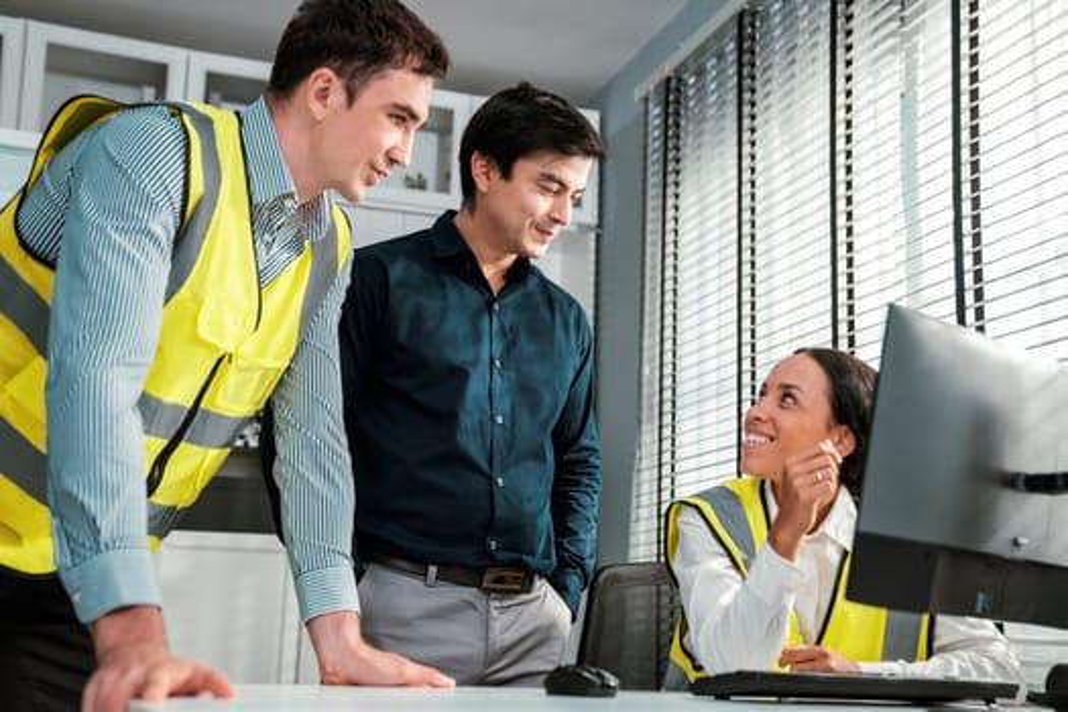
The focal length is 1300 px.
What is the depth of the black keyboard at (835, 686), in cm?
118.3
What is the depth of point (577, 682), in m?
1.181
